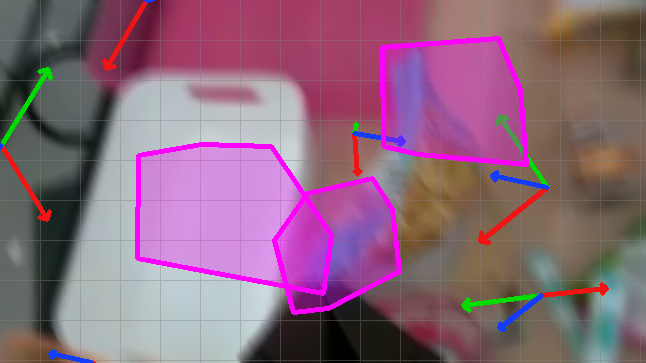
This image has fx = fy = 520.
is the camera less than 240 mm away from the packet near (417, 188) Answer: yes
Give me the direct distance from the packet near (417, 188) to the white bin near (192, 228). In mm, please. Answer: 312 mm
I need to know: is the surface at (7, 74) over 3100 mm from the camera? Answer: no
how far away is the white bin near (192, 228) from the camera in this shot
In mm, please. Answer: 404 mm
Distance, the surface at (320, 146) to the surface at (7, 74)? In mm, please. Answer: 1693 mm
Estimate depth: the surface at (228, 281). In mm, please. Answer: 383 mm
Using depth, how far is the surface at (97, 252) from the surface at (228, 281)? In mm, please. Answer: 97 mm
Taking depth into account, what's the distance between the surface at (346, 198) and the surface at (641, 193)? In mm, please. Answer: 187 mm
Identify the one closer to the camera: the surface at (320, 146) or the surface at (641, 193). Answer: the surface at (641, 193)
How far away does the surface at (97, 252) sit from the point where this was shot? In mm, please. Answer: 345 mm
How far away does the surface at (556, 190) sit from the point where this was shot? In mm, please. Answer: 358 mm
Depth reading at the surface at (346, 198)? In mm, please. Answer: 388 mm
